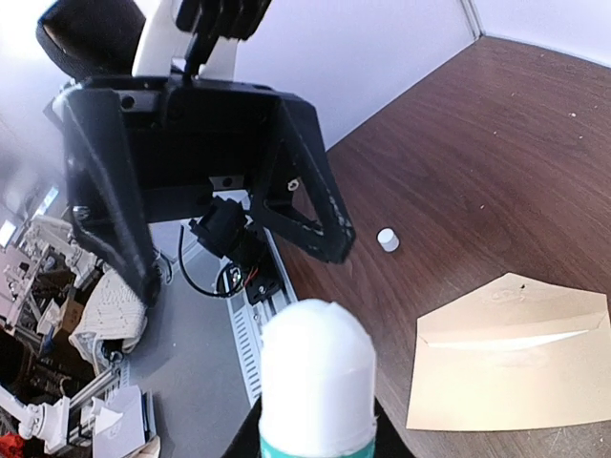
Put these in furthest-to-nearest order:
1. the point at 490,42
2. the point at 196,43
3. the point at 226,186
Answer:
the point at 490,42, the point at 226,186, the point at 196,43

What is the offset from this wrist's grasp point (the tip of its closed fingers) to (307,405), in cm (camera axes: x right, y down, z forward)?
(-0.2, -2.6, -4.6)

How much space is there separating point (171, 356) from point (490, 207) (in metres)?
0.609

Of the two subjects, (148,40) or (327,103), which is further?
(327,103)

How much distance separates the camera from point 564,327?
0.248 m

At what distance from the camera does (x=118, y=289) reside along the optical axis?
2.223ft

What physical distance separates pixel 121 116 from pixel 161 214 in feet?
0.210

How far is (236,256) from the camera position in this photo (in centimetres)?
54.2

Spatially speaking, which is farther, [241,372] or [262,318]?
[262,318]

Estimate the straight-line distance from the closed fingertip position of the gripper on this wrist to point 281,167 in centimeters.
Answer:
10.5

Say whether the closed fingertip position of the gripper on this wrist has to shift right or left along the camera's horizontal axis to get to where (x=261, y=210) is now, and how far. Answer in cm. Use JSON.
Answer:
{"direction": "left", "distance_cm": 2.7}

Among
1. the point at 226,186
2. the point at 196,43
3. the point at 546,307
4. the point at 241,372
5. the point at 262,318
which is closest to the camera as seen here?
the point at 196,43

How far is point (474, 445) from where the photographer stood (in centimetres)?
23.6

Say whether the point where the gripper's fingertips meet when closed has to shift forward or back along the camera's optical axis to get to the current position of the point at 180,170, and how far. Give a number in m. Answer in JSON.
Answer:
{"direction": "forward", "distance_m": 0.054}

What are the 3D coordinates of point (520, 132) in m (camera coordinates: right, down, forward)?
(0.331, -0.149, 0.420)

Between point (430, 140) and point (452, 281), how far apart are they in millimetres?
276

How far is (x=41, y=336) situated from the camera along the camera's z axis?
2.225 m

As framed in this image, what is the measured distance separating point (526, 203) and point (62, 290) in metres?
4.290

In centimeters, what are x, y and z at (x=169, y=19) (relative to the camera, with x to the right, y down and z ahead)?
(-6.5, -9.5, 11.8)

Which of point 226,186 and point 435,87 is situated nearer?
point 226,186

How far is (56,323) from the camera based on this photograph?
2.112 m

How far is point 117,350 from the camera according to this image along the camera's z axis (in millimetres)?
626

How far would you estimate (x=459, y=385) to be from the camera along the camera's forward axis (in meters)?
0.283

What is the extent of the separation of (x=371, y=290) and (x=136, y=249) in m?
0.377

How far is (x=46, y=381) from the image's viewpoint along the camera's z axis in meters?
1.862

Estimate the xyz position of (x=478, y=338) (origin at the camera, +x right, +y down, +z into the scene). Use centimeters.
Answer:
(18.1, 11.9, 30.1)

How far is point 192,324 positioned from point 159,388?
0.483ft
